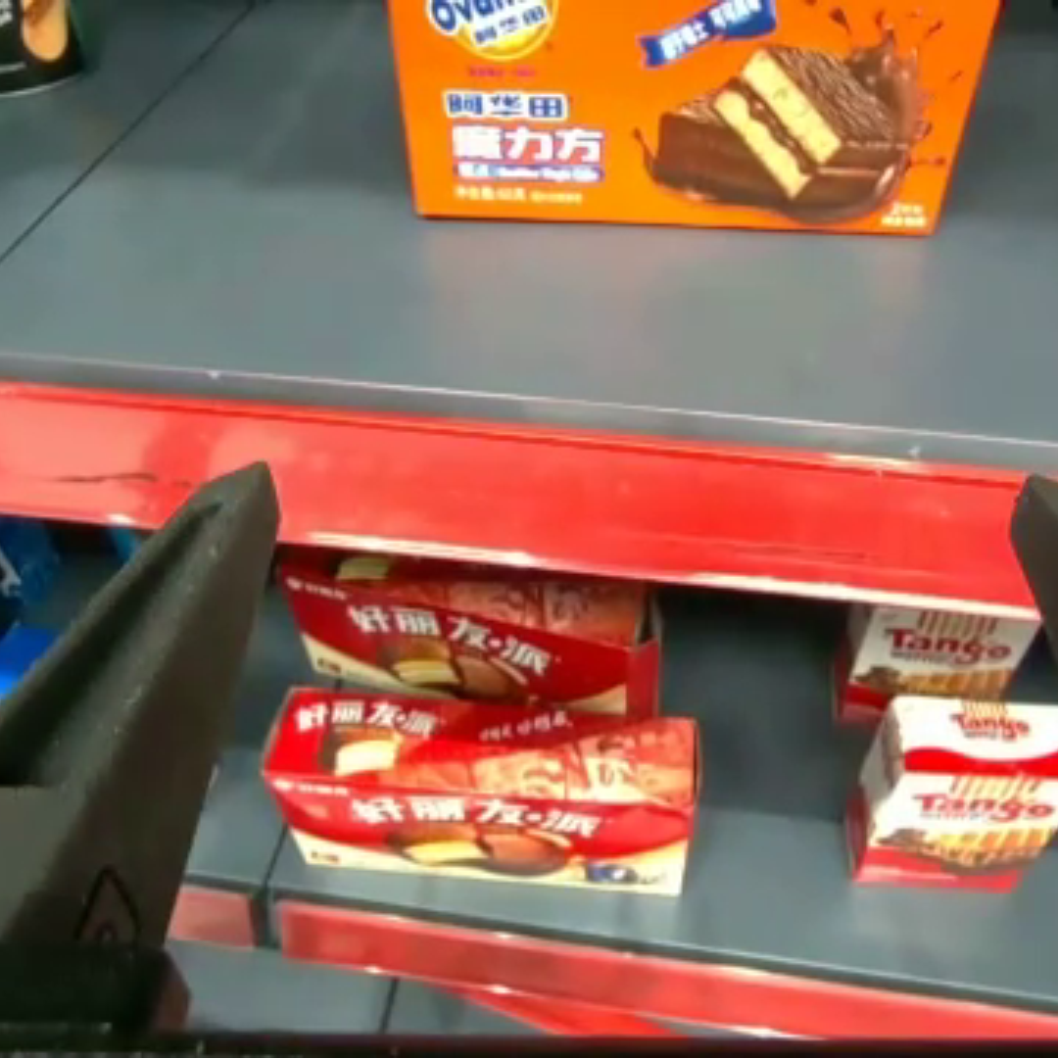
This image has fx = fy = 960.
(1) Need the red box near <427, 789>'s length. (Unit: centimetres) Answer in a sentence.
Solution: From one end to the other, the red box near <427, 789> is roughly 23.5 centimetres.
(2) What's the camera depth reading for the chip can near <4, 48>? (Unit: centimetres) Answer in a sentence.
Solution: The distance from the camera to the chip can near <4, 48> is 40.9 centimetres.
(3) What depth does the camera see the orange box near <636, 113> at? (Unit: centimetres) Answer in a sentence.
Solution: In this image, the depth of the orange box near <636, 113> is roughly 29.7 centimetres.
